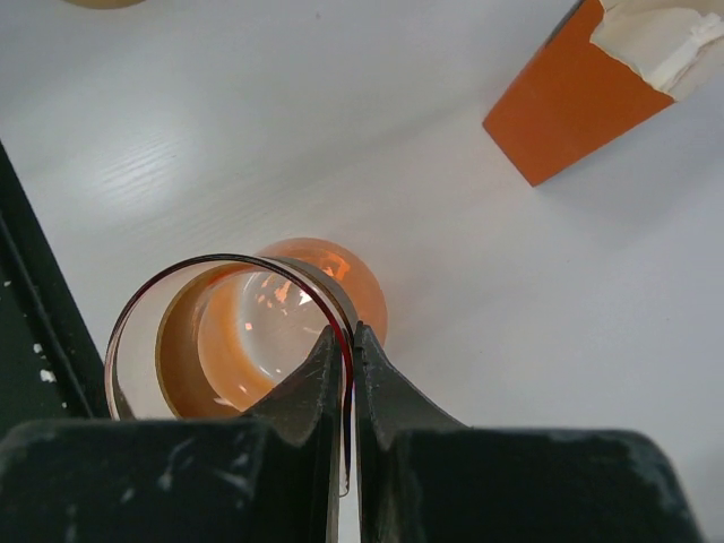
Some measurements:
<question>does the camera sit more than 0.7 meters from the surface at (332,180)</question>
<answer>no</answer>
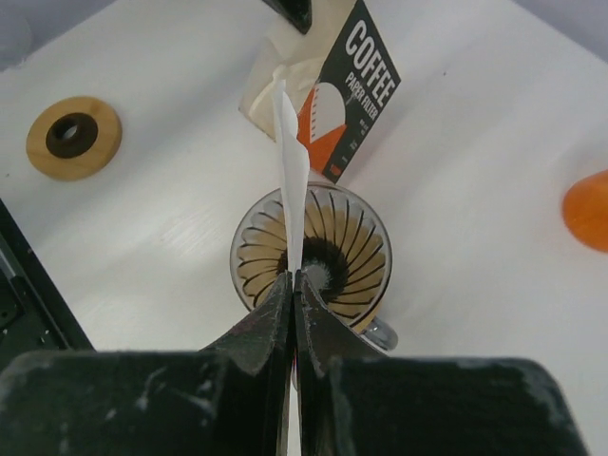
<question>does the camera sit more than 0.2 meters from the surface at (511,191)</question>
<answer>yes</answer>
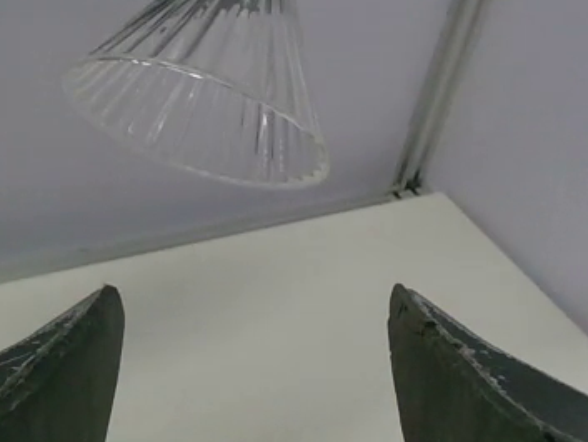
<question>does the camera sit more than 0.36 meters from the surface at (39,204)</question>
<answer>yes</answer>
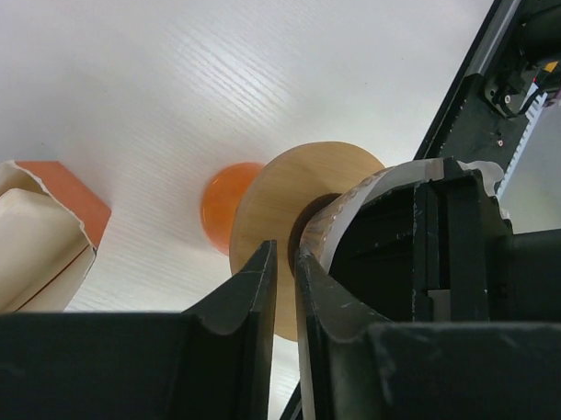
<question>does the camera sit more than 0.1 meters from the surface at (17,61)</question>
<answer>yes</answer>
